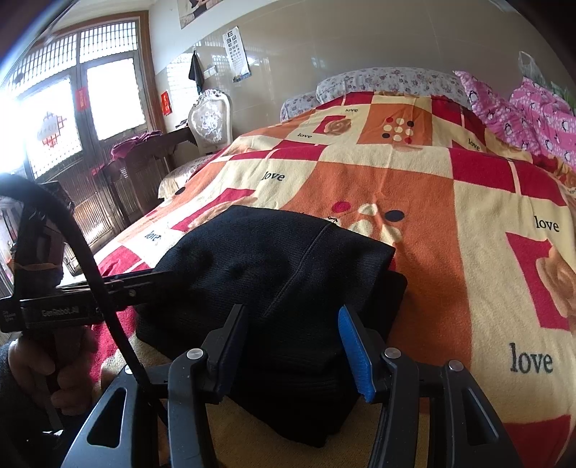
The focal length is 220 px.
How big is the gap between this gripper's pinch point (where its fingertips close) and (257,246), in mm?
55

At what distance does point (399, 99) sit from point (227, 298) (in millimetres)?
982

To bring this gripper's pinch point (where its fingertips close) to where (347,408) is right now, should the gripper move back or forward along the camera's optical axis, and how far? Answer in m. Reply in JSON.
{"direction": "back", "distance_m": 0.038}

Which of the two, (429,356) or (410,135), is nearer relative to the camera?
(429,356)

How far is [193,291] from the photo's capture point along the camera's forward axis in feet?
0.46

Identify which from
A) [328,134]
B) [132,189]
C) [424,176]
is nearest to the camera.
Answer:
[424,176]

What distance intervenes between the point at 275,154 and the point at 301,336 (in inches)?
17.12

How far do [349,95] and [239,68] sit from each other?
1.10m

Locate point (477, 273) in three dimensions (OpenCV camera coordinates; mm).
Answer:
(175, 17, 151)

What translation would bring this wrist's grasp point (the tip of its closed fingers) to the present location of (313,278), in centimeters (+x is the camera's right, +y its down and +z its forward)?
(1.2, -2.2, 0.2)

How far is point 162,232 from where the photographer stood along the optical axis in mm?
348

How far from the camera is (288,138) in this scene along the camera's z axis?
0.73 metres

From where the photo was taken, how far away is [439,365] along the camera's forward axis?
0.10m

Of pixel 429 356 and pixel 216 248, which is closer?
pixel 429 356

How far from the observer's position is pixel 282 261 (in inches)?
5.62

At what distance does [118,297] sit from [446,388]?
168 mm

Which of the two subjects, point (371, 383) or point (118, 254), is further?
point (118, 254)

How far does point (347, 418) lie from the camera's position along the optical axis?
95 millimetres

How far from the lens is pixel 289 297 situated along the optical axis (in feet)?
0.41

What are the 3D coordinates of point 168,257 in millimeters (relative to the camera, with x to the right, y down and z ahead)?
(-106, 2, 171)

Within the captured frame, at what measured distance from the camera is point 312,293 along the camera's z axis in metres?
0.12

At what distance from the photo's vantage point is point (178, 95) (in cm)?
168.1

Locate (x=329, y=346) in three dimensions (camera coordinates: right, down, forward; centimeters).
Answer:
(2.0, 4.7, 10.5)

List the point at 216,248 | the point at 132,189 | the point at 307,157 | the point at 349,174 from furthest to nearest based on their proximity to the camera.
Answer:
the point at 132,189 → the point at 307,157 → the point at 349,174 → the point at 216,248

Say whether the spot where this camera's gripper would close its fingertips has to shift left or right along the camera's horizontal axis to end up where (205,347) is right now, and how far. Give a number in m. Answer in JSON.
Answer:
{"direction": "left", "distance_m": 0.035}

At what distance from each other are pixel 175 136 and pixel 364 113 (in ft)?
5.12

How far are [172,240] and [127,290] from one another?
0.22 m
